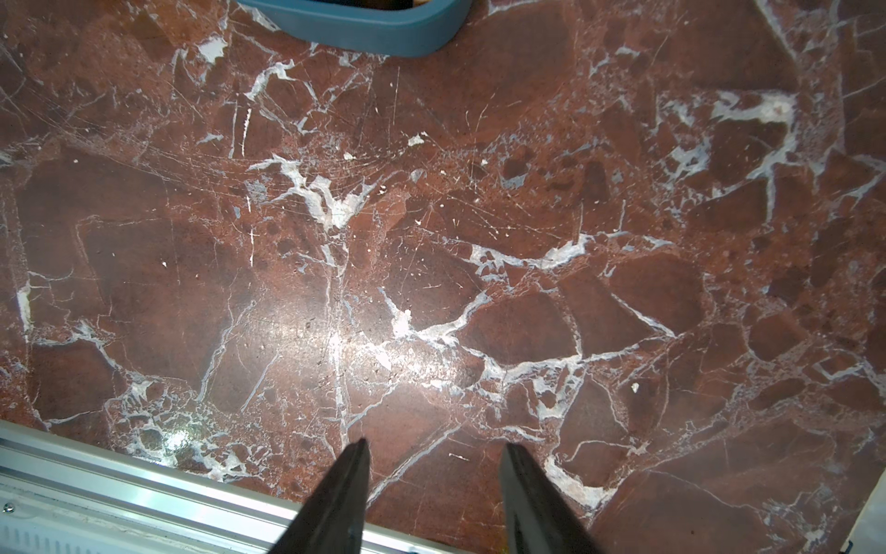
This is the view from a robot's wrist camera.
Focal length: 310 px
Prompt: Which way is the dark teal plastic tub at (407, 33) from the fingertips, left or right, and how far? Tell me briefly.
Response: Measured left/right from the fingertips, the dark teal plastic tub at (407, 33) sits 1.5 centimeters left.

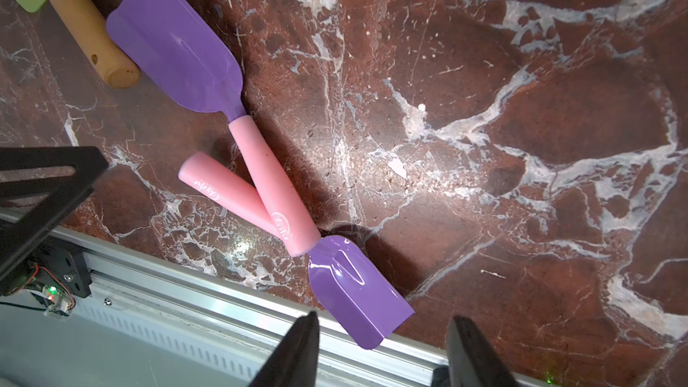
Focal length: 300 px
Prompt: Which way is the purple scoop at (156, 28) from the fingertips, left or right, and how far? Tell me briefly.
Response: Measured left/right from the fingertips, the purple scoop at (156, 28) sits 15.6 centimeters left.

